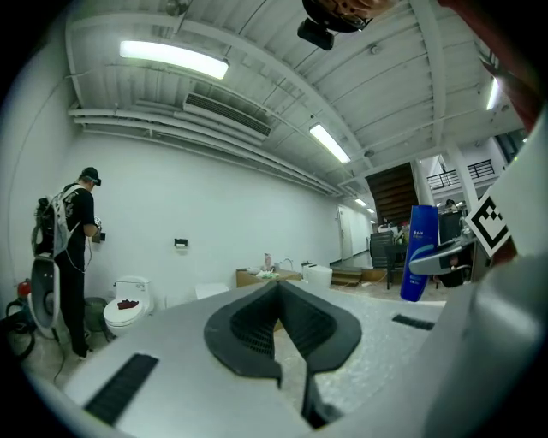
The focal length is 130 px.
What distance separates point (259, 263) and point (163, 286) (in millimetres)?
1511

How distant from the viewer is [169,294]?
125.1cm

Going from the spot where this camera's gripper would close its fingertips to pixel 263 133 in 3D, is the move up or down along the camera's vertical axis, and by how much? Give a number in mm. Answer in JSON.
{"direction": "up", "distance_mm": 1303}

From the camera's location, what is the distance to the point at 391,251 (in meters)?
1.890

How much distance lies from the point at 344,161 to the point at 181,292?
11.491 feet

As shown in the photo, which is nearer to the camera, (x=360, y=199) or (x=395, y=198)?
(x=395, y=198)

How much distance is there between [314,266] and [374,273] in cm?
148.1

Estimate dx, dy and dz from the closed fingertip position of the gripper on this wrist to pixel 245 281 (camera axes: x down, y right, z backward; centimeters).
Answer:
(85.9, -41.2, -152.5)

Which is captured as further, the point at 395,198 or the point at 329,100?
the point at 395,198

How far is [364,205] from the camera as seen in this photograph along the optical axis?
551.9 cm

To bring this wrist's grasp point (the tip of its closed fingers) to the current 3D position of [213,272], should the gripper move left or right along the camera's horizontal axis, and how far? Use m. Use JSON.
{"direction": "left", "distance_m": 0.902}

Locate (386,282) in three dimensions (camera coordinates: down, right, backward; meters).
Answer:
(1.488, 2.463, -2.130)

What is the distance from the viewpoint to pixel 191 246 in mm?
1586

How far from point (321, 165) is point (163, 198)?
331.9cm

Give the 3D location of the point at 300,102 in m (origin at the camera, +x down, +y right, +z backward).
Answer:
(-1.597, 0.355, -1.455)

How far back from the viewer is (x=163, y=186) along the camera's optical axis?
1.477 m

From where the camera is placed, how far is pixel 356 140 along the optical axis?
190.2cm

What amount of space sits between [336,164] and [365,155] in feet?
3.237

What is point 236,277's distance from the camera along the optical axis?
185.4cm

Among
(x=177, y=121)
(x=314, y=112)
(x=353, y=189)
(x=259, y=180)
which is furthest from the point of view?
(x=353, y=189)

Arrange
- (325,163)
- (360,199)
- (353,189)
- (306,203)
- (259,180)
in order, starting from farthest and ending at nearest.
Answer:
(360,199) → (353,189) → (306,203) → (325,163) → (259,180)

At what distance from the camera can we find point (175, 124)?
1238mm

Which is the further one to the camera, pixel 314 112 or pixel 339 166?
pixel 339 166

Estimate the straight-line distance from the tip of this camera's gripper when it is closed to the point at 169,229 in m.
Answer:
1.953

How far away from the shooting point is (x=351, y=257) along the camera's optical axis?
4.711m

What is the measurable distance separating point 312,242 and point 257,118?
2.945m

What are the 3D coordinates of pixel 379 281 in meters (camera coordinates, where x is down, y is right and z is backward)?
(1.520, 2.393, -2.279)
